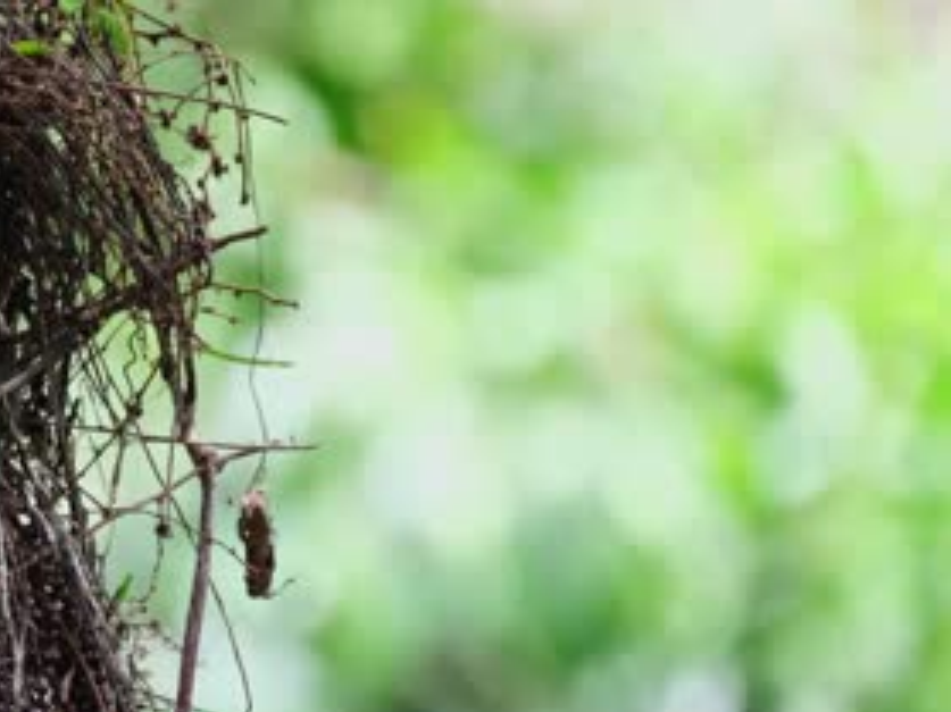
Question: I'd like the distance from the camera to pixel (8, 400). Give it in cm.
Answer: Roughly 135.9 centimetres.

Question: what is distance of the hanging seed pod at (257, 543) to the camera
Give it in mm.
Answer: Roughly 1371 millimetres.

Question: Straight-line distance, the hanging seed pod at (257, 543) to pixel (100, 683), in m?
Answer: Roughly 0.071 metres.

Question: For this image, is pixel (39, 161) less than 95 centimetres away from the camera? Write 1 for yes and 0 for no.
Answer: 0

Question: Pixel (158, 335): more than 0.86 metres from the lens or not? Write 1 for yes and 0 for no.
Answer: 1

